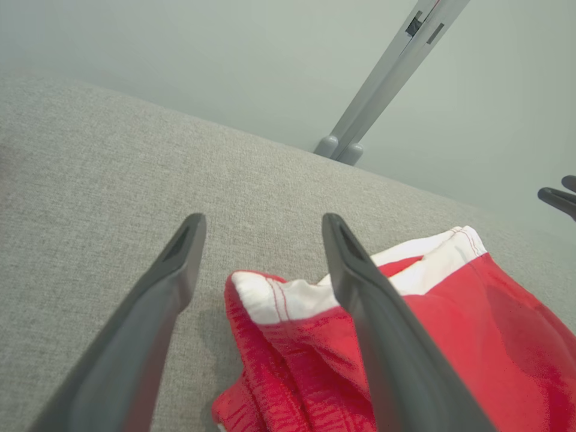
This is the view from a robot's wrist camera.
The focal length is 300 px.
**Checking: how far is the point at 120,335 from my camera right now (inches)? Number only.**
2.3

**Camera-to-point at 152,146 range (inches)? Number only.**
9.0

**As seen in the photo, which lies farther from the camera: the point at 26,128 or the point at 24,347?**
point at 26,128

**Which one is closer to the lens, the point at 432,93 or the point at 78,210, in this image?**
point at 78,210

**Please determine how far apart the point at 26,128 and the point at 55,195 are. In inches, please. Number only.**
2.8

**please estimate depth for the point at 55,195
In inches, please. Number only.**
6.4

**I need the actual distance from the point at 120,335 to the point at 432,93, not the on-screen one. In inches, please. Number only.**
26.7

